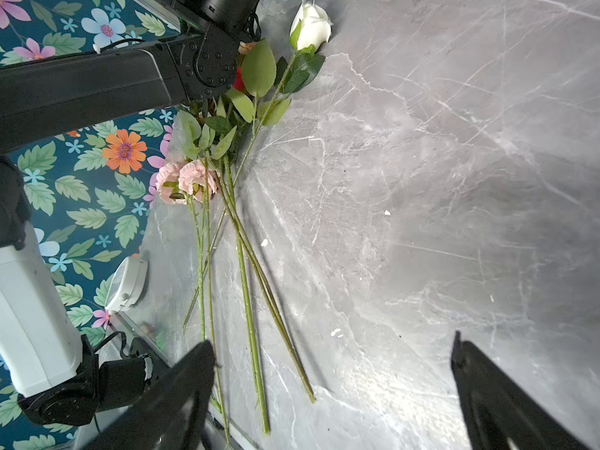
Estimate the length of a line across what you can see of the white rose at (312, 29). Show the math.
Actual size ≈ 4.8 cm
Edge pixels: (293, 21), (329, 37)
Apparent size = √((329 − 293)² + (37 − 21)²) = 39 px
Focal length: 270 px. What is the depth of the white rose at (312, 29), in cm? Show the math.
Distance from the camera = focal length × actual size / apparent size = 270 × 4.8 / 39 = 33.2 cm
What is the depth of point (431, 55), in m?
0.255
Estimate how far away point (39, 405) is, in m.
0.322
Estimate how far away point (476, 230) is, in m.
0.195
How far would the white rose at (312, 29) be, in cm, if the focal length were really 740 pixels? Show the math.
Distance from the camera = focal length × actual size / apparent size = 740 × 4.8 / 39 = 91.1 cm
